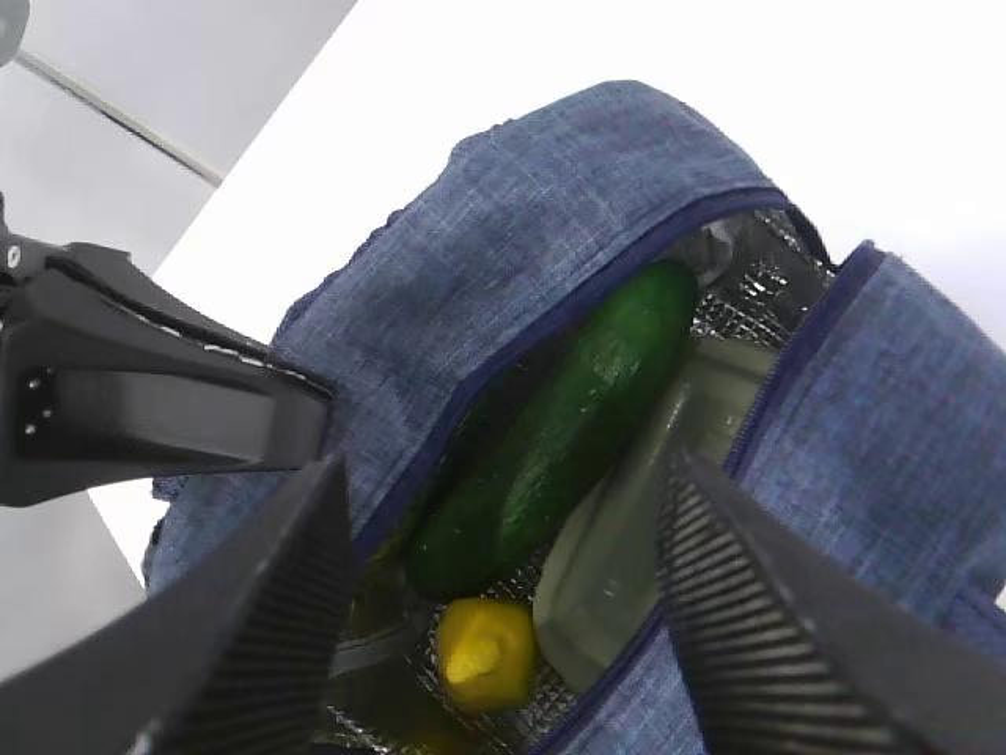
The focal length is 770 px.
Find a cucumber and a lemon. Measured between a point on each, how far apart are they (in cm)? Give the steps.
Cucumber: pixel (550, 433), depth ≈ 21.8 cm
Lemon: pixel (475, 648), depth ≈ 23.6 cm
Difference in the image plane ≈ 7.1 cm
Depth difference = 23.6 − 21.8 = 1.8 cm
Total distance = √(difference in the image plane² + depth difference²) = √(7.1² + 1.8²) = 7.3 cm
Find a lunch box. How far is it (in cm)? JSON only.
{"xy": [629, 527], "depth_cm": 22.2}
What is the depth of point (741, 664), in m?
0.087
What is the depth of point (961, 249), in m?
0.310
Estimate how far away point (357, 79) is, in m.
0.522
